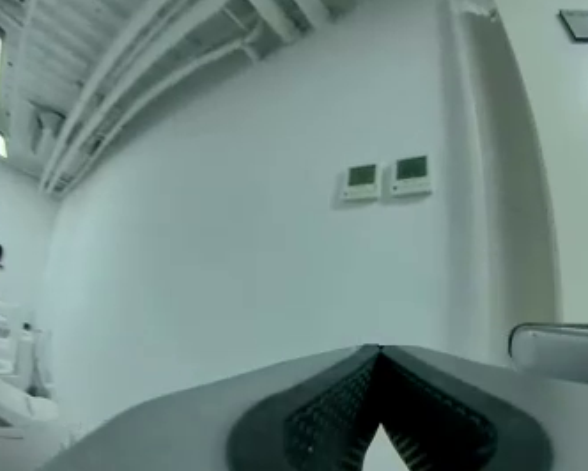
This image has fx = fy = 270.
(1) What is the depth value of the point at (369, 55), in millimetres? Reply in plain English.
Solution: Measured from the camera, the point at (369, 55) is 645 mm away.
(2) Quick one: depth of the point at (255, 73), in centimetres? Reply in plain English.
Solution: The point at (255, 73) is at a depth of 100.1 cm.
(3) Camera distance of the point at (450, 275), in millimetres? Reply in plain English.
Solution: From the lens, the point at (450, 275) is about 376 mm away.
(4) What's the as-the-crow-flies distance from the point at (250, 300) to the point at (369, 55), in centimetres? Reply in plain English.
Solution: The point at (250, 300) and the point at (369, 55) are 72.7 cm apart.
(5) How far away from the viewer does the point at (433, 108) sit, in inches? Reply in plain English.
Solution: The point at (433, 108) has a depth from the camera of 18.7 in.
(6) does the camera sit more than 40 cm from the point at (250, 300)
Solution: Yes
